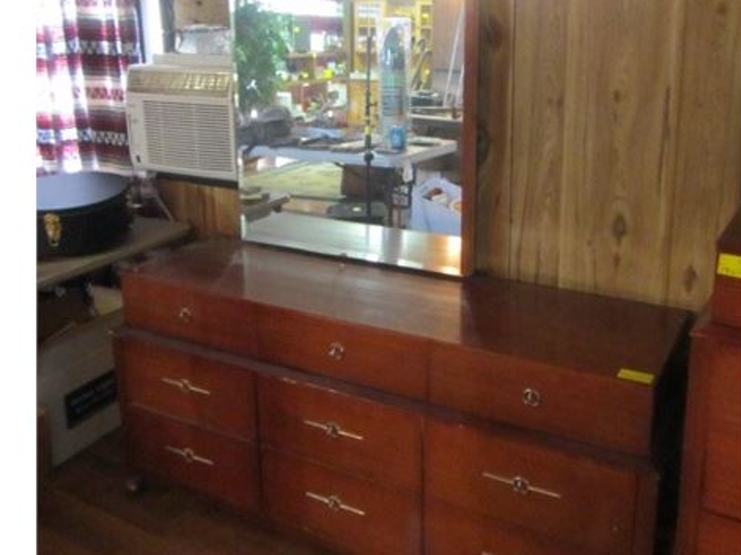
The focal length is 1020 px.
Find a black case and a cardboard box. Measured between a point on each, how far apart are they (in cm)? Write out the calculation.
Black case: at (81, 213), depth ≈ 249.0 cm
Cardboard box: at (79, 385), depth ≈ 262.3 cm
Offset across the image ≈ 44.9 cm
Depth offset = 262.3 - 249.0 = 13.3 cm
Distance = sqrt(offset across the image^2 + depth offset^2) = sqrt(44.9^2 + 13.3^2) = 46.8 cm
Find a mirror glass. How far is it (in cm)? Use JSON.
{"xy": [353, 13], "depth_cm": 229.6}
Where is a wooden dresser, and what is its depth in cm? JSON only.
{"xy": [419, 425], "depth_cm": 201.4}
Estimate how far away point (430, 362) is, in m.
2.002
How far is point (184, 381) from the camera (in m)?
2.298
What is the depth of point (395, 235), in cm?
236.8
